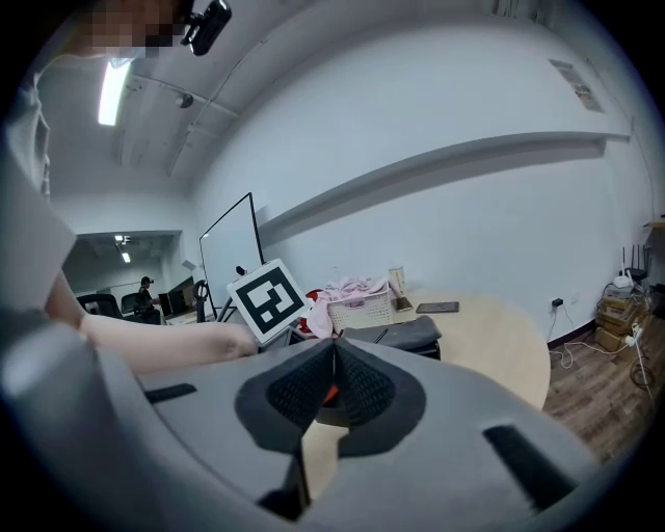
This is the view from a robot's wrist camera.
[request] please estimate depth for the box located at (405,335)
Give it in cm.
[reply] 32.0
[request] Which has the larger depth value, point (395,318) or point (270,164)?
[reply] point (270,164)
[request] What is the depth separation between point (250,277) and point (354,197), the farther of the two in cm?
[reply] 86.0
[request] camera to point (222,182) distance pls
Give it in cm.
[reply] 152.6
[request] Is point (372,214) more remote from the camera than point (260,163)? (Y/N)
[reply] N
